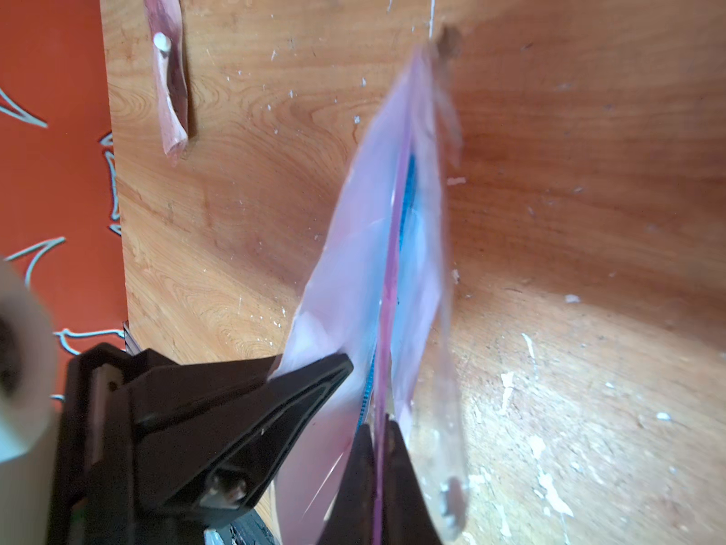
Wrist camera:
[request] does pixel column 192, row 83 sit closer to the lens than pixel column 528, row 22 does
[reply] no
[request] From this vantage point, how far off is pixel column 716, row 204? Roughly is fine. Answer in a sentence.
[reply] Looking through the camera, pixel column 716, row 204 is about 89 millimeters away.
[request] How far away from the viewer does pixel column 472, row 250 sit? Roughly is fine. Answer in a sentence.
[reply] Pixel column 472, row 250 sits 142 millimeters from the camera.
